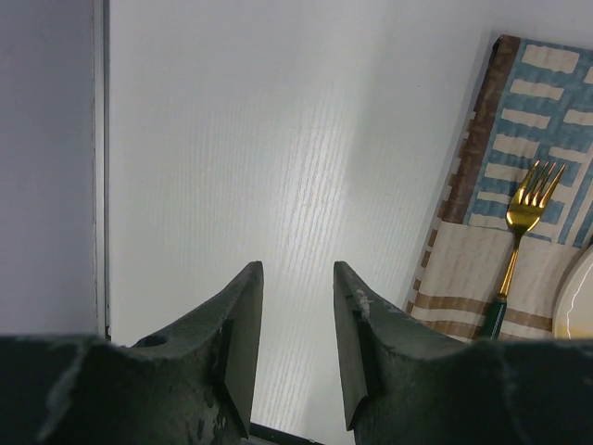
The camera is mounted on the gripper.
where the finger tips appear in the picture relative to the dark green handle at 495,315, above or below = above
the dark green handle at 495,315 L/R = right
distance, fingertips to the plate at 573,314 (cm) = 25
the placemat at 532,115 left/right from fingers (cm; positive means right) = 16
